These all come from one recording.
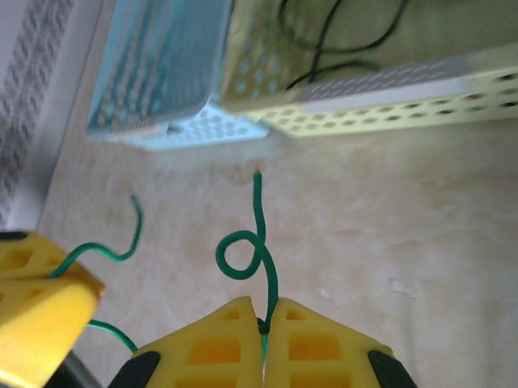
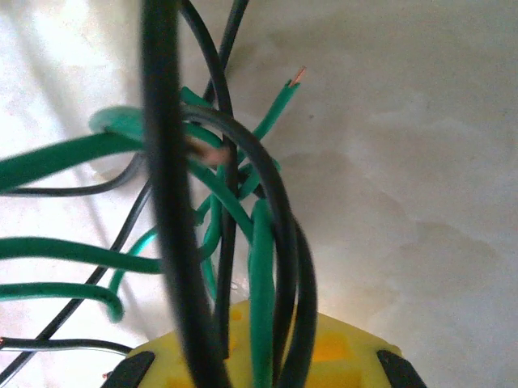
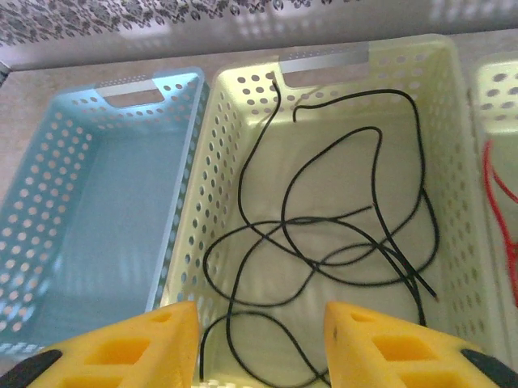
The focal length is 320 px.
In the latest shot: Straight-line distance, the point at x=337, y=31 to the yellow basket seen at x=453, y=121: twenty-four centimetres.
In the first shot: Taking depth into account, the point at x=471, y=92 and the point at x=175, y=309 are thirty centimetres apart.
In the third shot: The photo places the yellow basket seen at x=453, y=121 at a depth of twenty-three centimetres.
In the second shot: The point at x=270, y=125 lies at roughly nine centimetres from the camera.
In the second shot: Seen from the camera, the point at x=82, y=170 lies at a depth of twelve centimetres.
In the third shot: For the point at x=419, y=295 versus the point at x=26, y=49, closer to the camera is the point at x=419, y=295.
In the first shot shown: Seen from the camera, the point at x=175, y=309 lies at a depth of thirty-two centimetres.
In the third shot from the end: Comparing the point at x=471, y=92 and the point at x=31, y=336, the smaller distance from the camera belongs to the point at x=31, y=336.
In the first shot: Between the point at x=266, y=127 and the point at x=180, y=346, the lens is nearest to the point at x=180, y=346.
